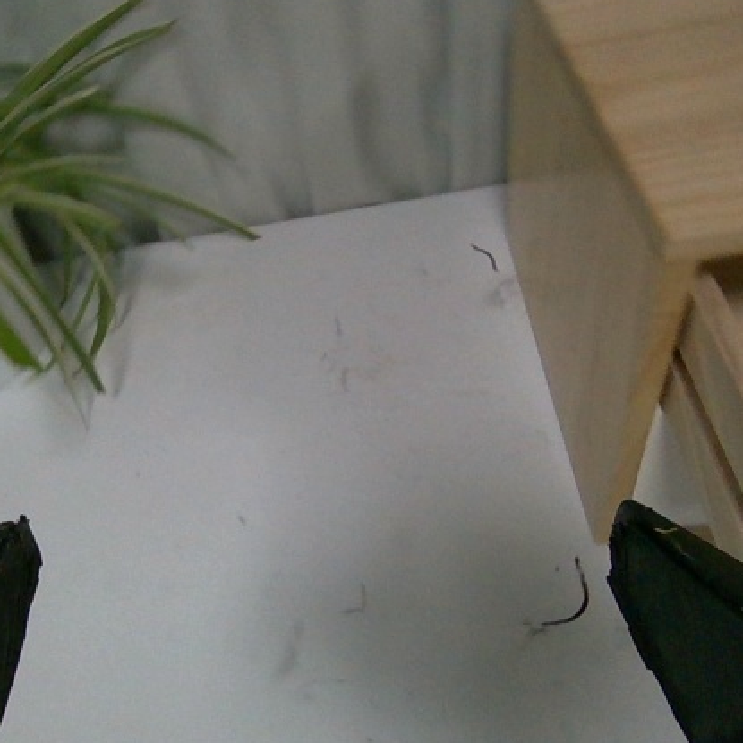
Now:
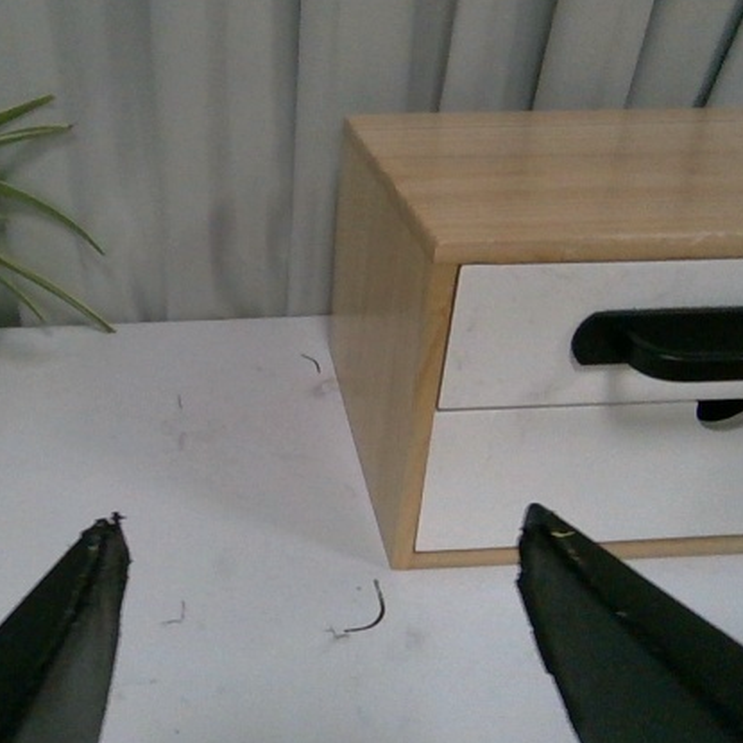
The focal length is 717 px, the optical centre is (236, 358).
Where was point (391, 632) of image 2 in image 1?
[596, 627]
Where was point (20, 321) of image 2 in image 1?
[159, 236]
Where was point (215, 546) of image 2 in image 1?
[392, 516]
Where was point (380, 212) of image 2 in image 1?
[575, 129]
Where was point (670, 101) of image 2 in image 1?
out of view
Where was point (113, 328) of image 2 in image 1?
[256, 233]
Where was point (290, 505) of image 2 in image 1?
[472, 459]
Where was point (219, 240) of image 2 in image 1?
[364, 121]
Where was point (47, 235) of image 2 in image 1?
[170, 147]
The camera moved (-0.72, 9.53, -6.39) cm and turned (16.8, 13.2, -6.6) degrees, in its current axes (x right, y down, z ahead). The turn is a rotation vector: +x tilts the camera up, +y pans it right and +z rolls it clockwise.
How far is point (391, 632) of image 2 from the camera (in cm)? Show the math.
Same point in image 1: (596, 627)
Lens distortion: small
Corrected for the turn = (596, 627) rotated by (-16.8, -13.2, 6.6) degrees = (403, 903)
Parallax in y = 903 - 632 = 271 px
Pixels from centre = 903 - 358 = 545 px
Depth = (focal length · move down - pixels from centre · move ahead) / parallax = (717 · 9.53 - 545 · (-6.39)) / 271 = (6833.01 - (-3482.55)) / 271 = 10315.56 / 271 = 38.1 cm
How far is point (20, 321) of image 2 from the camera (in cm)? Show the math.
Same point in image 1: (159, 236)
Lens distortion: small
Corrected for the turn = (159, 236) rotated by (-16.8, -13.2, 6.6) degrees = (-12, 429)
Parallax in y = 429 - 321 = 108 px
Pixels from centre = 429 - 358 = 71 px
Depth = (focal length · move down - pixels from centre · move ahead) / parallax = (717 · 9.53 - 71 · (-6.39)) / 108 = (6833.01 - (-453.69)) / 108 = 7286.7 / 108 = 67.5 cm
